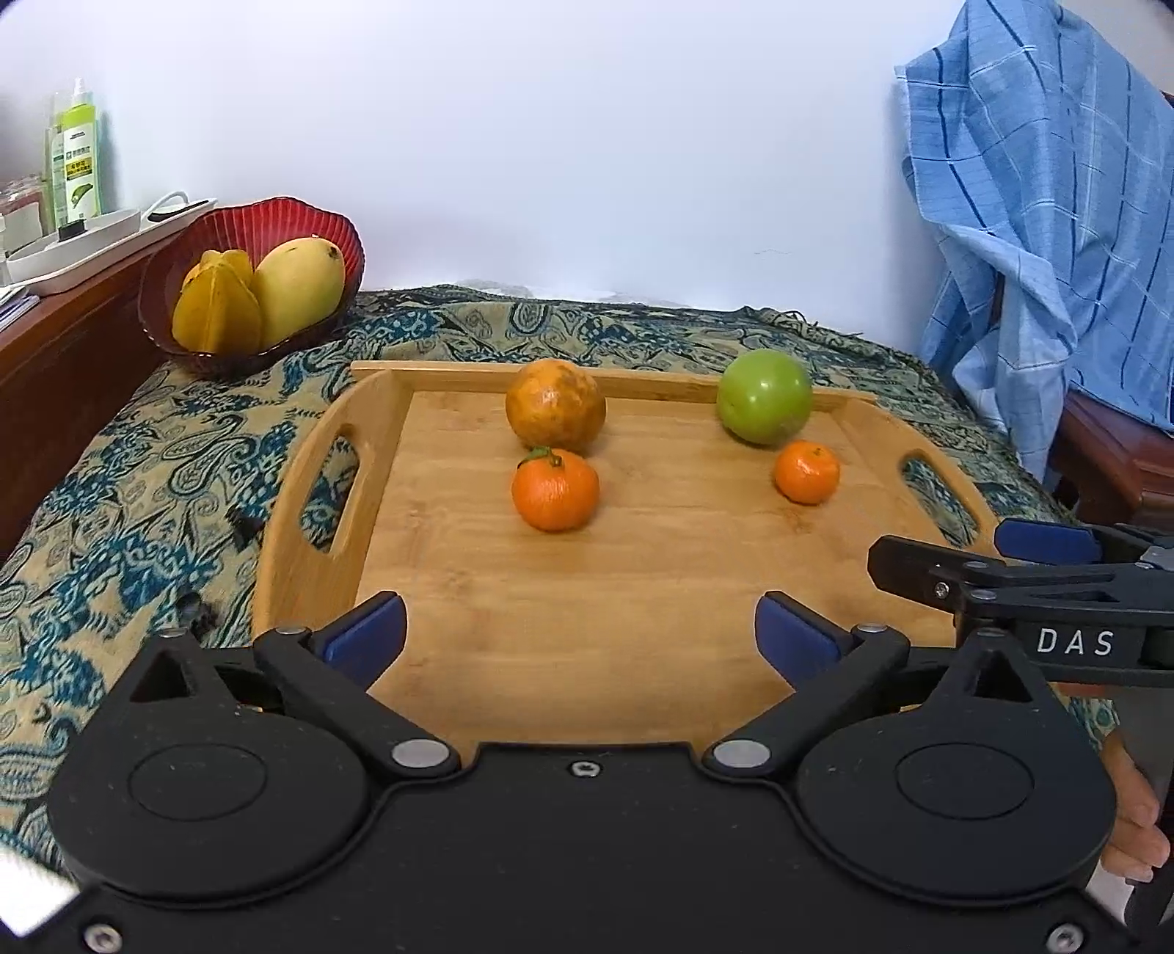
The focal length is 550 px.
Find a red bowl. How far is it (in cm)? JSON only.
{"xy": [258, 227], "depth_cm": 45.2}
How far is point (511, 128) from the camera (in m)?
0.536
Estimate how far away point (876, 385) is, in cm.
48.5
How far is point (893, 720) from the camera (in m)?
0.060
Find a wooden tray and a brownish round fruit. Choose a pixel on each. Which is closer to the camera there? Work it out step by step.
Wooden tray: at (617, 630), depth: about 21.4 cm
Brownish round fruit: at (556, 405), depth: about 27.3 cm
Depths: 21.4 < 27.3
Closer: wooden tray
